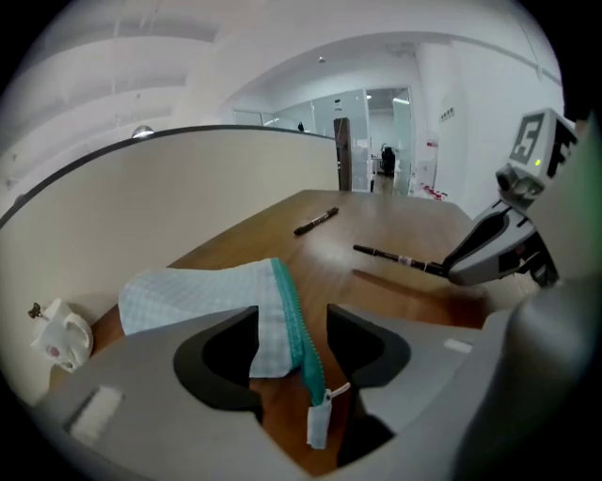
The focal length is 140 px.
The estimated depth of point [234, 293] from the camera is 13.1 centimeters.
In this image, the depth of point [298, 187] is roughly 59.2 centimeters.
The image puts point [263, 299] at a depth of 12.6 centimeters.
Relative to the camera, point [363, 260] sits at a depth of 19.0 centimeters.
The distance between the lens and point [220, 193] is 31.7 centimeters.
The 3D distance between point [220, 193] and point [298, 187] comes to 35.4 centimeters.
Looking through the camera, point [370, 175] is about 295.6 centimeters away.
